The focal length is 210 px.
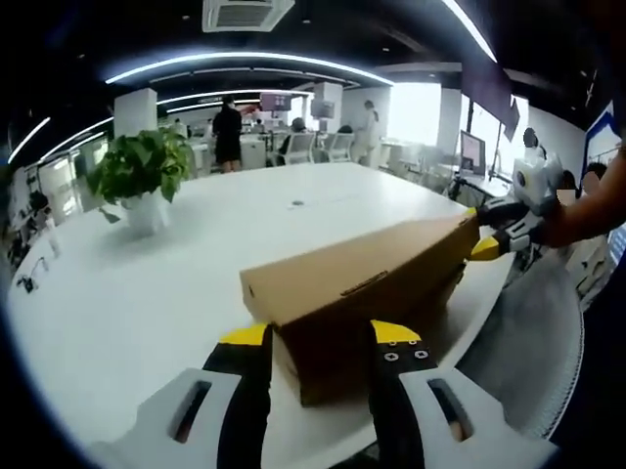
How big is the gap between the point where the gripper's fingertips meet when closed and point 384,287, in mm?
46

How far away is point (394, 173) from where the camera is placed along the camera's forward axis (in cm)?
468.7

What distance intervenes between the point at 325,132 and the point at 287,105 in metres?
0.935

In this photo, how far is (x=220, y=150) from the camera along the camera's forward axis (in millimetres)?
2424

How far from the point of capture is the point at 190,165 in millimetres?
513

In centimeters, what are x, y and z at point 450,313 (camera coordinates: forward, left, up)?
(28.6, -22.4, -14.0)

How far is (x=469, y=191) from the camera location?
6.000ft

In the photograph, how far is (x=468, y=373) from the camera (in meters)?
0.185

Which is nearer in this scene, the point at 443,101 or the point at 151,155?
the point at 151,155

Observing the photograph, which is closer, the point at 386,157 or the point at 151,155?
the point at 151,155

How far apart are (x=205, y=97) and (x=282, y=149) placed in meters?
4.594

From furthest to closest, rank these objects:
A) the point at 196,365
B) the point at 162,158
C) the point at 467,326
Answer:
the point at 162,158 → the point at 467,326 → the point at 196,365

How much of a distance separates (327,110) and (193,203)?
373.0 cm

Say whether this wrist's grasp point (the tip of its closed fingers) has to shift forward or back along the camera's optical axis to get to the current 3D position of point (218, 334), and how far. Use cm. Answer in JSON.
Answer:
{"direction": "forward", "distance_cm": 11.6}

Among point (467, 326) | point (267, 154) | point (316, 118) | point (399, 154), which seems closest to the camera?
point (467, 326)

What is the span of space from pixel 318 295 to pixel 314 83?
287.12 inches

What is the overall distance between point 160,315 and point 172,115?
22.136 ft

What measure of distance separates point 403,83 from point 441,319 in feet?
20.317

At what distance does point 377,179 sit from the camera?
1.022 meters

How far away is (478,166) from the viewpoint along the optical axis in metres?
0.884

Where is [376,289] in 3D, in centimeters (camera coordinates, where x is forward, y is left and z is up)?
(12.0, -3.4, -3.5)

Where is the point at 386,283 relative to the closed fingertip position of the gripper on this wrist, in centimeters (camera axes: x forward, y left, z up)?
(0.2, -4.5, 1.7)

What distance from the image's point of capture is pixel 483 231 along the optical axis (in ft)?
1.879

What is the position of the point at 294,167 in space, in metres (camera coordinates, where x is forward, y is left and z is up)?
(1.145, 0.150, 0.374)

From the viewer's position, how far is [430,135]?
4.178m

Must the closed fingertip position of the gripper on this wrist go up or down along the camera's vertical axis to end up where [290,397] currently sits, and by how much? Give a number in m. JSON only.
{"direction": "down", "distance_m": 0.137}

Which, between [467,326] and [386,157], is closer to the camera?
[467,326]
